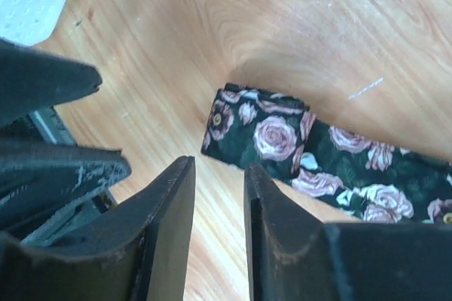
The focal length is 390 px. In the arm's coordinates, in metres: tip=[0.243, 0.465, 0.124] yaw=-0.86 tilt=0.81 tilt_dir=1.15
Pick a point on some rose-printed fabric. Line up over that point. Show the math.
Rose-printed fabric: pixel (392, 185)
Where the gripper would land: (270, 136)
Offset right in the picture ≈ 0.058 m
Offset up in the picture ≈ -0.029 m
Picture right, in the arm's axes = (cos(yaw), sin(yaw)) = (cos(-0.86), sin(-0.86)) = (0.652, -0.758)
Picture up, in the arm's axes = (-sin(yaw), cos(yaw)) = (0.758, 0.652)
Move = offset right · picture right + offset up · picture up = 0.058 · (0.652, -0.758) + (-0.029) · (0.758, 0.652) = (0.016, -0.063) m
New position = tip + move = (0.243, 0.465) + (0.016, -0.063) = (0.259, 0.402) m
Length of the move = √(0.016² + (-0.063)²) = 0.065 m
Lined up already (within 0.02 m)? 0.065 ≥ 0.02, so no
